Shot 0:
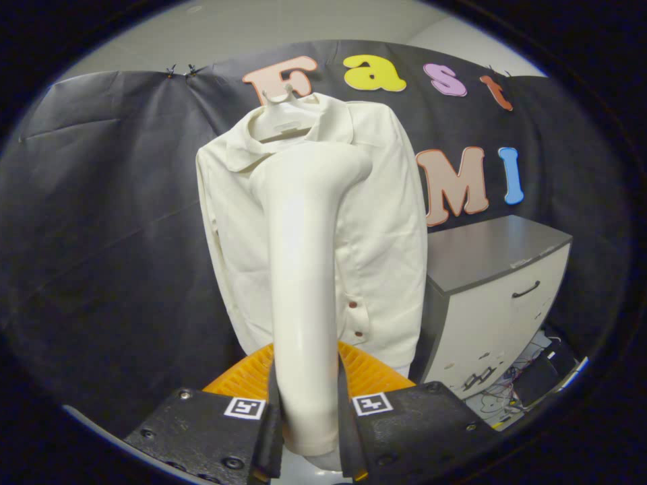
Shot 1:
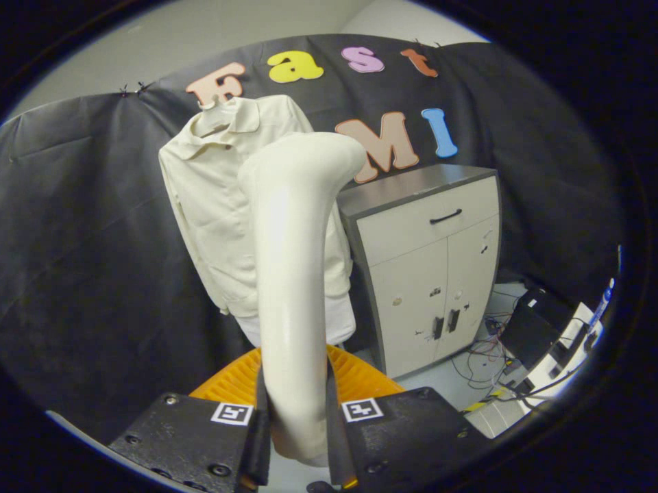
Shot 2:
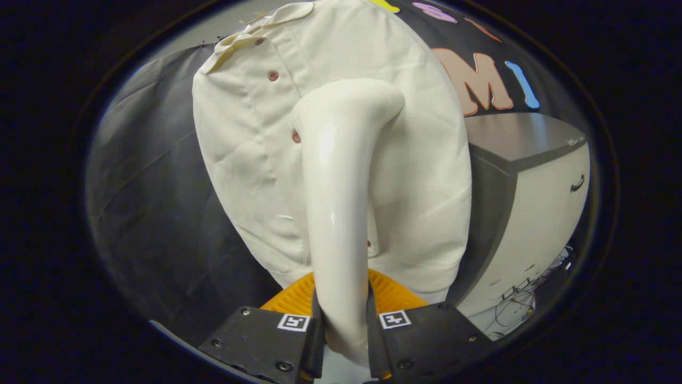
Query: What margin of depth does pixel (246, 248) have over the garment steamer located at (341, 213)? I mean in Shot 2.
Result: That's about 352 millimeters.
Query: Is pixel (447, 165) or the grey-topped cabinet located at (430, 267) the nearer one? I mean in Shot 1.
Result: The grey-topped cabinet located at (430, 267) is closer.
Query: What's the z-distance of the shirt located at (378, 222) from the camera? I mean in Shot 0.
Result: Estimated at 297 millimeters.
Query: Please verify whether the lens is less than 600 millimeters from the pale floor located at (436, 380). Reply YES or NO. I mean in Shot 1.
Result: NO
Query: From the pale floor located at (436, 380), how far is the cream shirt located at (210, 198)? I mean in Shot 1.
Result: My estimate is 1280 millimeters.
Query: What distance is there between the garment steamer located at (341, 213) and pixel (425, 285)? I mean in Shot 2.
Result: About 178 millimeters.
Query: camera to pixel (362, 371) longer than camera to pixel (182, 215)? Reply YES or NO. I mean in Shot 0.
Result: NO
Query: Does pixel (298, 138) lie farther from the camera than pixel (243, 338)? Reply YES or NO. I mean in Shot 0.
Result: NO
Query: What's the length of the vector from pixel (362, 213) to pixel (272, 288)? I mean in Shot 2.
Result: Straight line: 559 millimeters.
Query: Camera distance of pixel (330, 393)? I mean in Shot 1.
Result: Pixel (330, 393) sits about 79 millimeters away.
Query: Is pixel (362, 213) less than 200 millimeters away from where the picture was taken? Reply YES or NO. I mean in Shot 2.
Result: YES
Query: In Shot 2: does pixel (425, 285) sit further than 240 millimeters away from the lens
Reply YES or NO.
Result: NO
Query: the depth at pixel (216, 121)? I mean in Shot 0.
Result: Maybe 545 millimeters.
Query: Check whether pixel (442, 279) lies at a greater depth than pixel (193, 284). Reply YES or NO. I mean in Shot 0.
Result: NO
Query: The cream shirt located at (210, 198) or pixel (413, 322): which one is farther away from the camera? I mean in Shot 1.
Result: Pixel (413, 322) is deeper.
